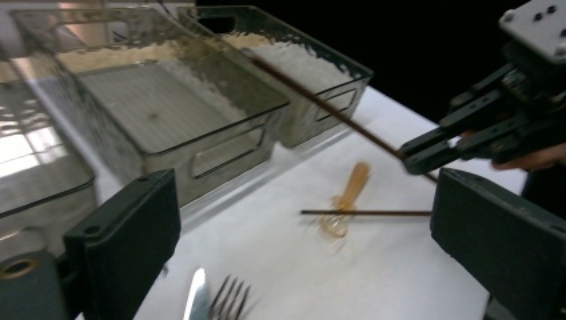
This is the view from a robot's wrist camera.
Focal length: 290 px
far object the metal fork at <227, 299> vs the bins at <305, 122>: the bins
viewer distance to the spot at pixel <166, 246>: 84 millimetres
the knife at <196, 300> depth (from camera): 204 millimetres
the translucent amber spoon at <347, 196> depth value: 310 millimetres
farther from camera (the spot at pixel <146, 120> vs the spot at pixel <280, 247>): the spot at pixel <146, 120>
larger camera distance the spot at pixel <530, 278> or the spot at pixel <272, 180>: the spot at pixel <272, 180>
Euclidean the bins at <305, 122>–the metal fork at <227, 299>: 206 millimetres
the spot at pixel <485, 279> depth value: 73 millimetres
